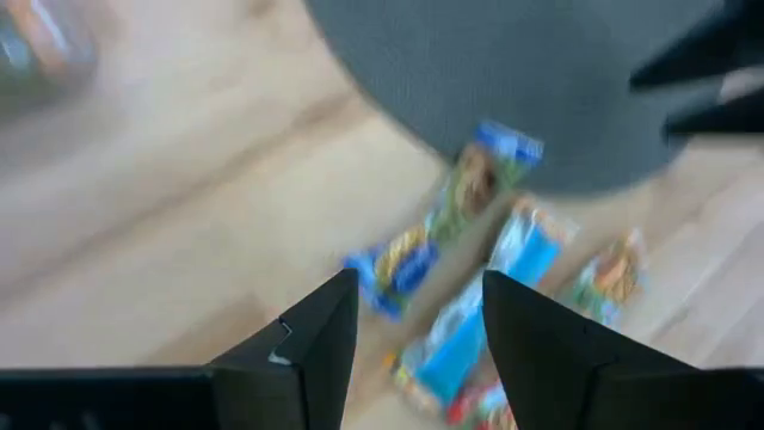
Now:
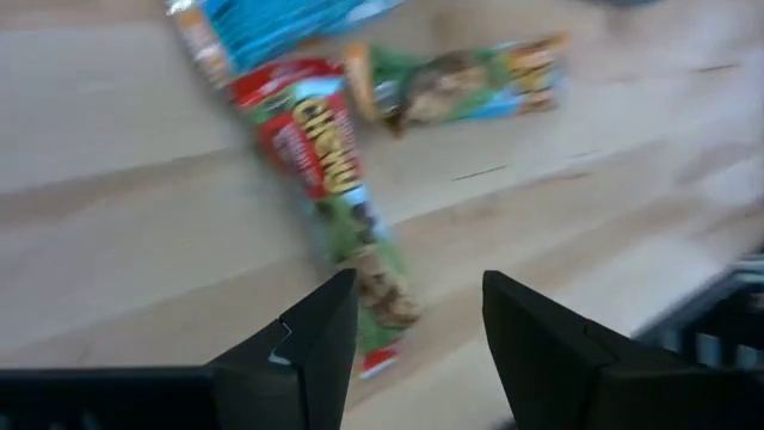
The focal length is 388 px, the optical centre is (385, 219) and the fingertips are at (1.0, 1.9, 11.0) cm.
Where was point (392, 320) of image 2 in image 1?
out of view
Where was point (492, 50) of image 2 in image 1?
[583, 283]
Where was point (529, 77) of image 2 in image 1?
[616, 290]
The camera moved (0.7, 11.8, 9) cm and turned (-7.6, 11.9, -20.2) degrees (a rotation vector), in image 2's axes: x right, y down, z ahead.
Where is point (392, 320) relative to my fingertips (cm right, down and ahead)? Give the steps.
In image 1: out of view, so can't triangulate
Depth by eye: about 15.7 cm
Right of the camera = (x - centre x) * depth / focal length = (392 - 385) * 15.7 / 388 = 0.3 cm
Down from the camera = (y - centre y) * depth / focal length = (320 - 219) * 15.7 / 388 = 4.1 cm
From the fingertips = (right, down, depth) - fingertips = (0.3, 4.1, 15.7) - (1.0, 1.9, 11.0) = (-0.7, 2.2, 4.7) cm
Would closing now pinch that exact spot? no
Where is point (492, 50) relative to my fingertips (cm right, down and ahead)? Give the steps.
In image 1: (583, 283)
Lens distortion: small
Corrected for the turn = (583, 283) rotated by (7.6, -11.9, 20.2) degrees = (467, 274)
Shift in y = 274 - 50 = 224 px
Pixels from centre = 274 - 219 = 55 px
Depth = (focal length * move down - pixels from centre * move ahead) / shift = (388 * 11.8 - 55 * 9) / 224 = (4578.4 - 495) / 224 = 4083.4 / 224 = 18.2 cm
Right of the camera = (x - centre x) * depth / focal length = (492 - 385) * 18.2 / 388 = 5.0 cm
Down from the camera = (y - centre y) * depth / focal length = (50 - 219) * 18.2 / 388 = -7.9 cm
From the fingertips = (right, down, depth) - fingertips = (5.0, -7.9, 18.2) - (1.0, 1.9, 11.0) = (4.0, -9.8, 7.2) cm
Would closing now pinch that exact spot? no
